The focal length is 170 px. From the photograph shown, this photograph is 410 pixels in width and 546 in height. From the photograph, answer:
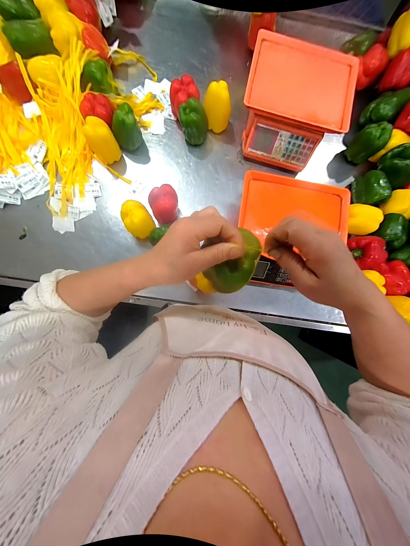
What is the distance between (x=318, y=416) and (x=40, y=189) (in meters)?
0.820

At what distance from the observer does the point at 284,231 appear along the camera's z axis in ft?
0.606

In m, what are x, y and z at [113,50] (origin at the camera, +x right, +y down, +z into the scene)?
(-0.286, -0.697, 0.540)

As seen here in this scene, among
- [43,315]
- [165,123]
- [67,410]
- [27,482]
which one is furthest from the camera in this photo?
[165,123]

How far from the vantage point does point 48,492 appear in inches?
4.29

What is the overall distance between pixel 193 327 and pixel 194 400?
0.095 metres

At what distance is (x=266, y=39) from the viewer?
474mm

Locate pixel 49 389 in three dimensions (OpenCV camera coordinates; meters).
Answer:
(-0.138, 0.103, 0.153)

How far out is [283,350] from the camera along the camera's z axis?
0.798 feet

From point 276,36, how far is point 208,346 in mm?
814

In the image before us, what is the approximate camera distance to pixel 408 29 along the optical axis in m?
0.498

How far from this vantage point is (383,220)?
503mm

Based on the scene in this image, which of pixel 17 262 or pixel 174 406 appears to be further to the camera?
pixel 17 262

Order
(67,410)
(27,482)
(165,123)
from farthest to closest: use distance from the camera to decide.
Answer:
1. (165,123)
2. (67,410)
3. (27,482)

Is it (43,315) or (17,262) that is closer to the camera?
(43,315)

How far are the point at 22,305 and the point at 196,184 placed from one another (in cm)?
51.7

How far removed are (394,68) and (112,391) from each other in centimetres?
106.7

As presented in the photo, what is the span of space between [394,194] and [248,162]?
1.526ft

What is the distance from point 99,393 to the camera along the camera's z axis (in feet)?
0.526

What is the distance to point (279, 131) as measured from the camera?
19.88 inches

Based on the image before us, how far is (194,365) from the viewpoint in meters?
0.200

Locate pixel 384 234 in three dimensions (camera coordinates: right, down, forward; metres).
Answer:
(0.539, -0.115, 0.518)
